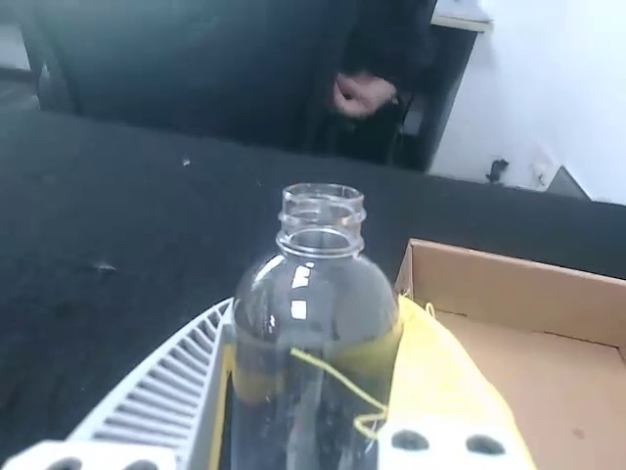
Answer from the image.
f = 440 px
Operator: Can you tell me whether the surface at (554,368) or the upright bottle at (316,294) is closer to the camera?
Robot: upright bottle at (316,294)
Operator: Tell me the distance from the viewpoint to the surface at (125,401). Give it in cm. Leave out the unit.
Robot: 8.3
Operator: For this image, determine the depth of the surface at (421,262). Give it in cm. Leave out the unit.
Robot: 28.5
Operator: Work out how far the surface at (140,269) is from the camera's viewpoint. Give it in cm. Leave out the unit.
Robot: 30.8
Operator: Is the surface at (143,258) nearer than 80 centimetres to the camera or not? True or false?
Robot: True
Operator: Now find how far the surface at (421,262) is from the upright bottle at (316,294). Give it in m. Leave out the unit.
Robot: 0.200
